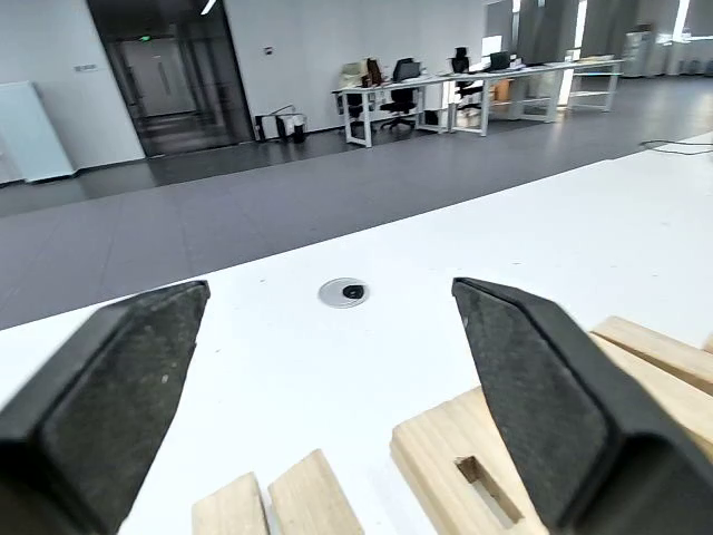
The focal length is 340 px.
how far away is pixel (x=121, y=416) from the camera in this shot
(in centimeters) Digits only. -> 6.2
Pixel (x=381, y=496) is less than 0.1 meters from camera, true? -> no
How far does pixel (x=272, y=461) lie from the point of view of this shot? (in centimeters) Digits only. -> 23.0
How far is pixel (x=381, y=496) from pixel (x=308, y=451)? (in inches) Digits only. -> 2.3
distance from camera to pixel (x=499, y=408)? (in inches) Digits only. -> 3.0
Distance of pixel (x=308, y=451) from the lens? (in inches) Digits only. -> 9.2
